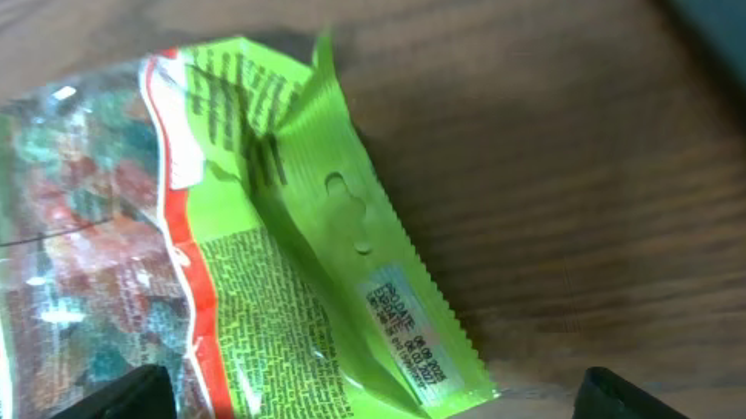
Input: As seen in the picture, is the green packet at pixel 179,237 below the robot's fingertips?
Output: no
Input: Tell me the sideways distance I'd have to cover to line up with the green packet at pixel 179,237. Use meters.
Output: left by 0.058 m
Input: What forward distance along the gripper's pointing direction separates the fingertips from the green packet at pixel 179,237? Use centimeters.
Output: 6.4 cm
